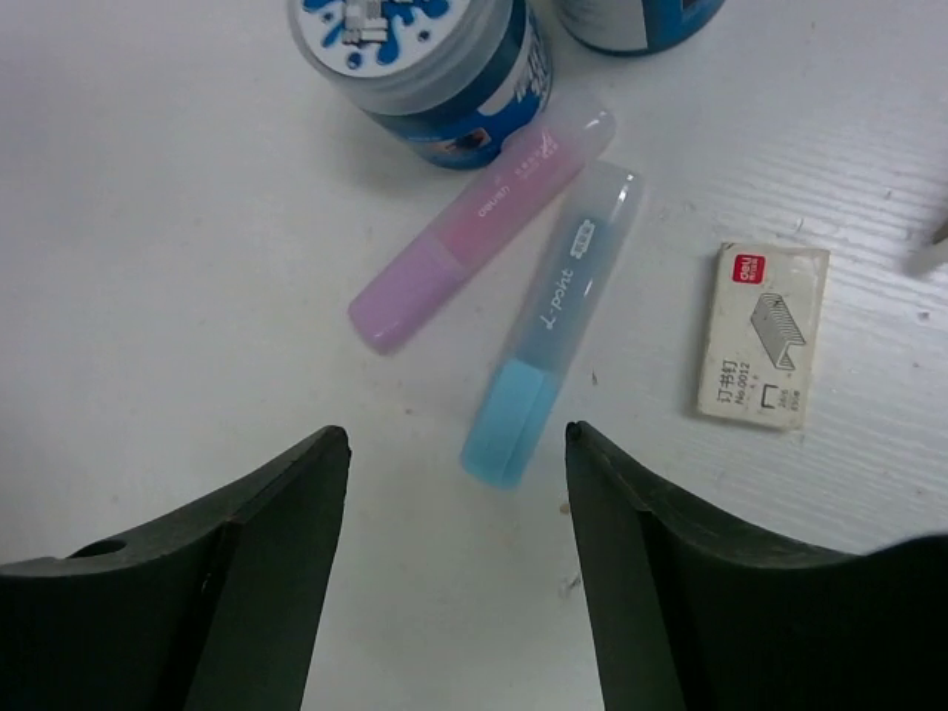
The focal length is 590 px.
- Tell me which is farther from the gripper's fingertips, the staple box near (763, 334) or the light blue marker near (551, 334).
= staple box
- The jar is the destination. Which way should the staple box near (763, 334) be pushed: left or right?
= left
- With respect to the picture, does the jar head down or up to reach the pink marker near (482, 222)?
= down
